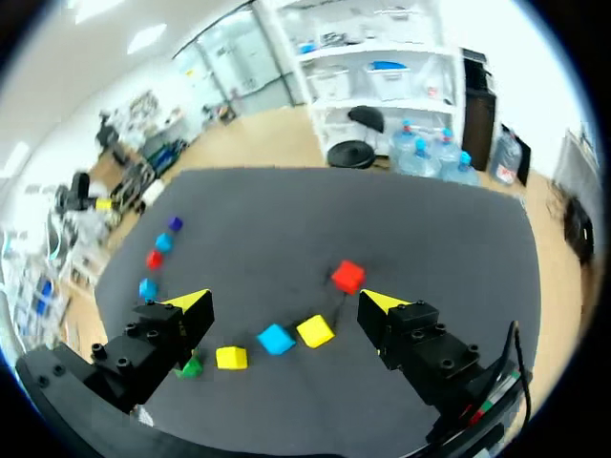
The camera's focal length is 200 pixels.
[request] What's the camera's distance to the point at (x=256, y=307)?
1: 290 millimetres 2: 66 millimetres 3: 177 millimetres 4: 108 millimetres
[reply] 1: 290 millimetres
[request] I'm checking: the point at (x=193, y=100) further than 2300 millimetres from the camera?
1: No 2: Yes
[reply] 2: Yes
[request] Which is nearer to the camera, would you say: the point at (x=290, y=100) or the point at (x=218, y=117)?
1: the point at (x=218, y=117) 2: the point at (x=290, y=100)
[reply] 2: the point at (x=290, y=100)
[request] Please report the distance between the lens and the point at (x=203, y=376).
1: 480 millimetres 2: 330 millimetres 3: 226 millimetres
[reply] 3: 226 millimetres
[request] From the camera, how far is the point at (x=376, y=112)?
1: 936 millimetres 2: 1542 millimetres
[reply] 1: 936 millimetres
